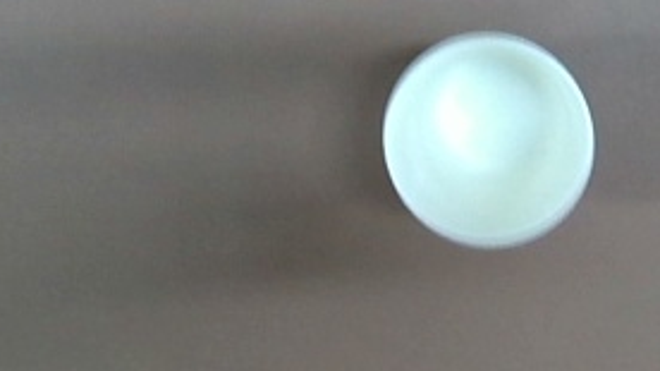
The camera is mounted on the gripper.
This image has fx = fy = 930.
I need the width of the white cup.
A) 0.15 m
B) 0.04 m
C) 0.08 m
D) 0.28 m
C)
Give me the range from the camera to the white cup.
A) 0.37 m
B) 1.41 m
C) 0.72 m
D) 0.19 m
A)
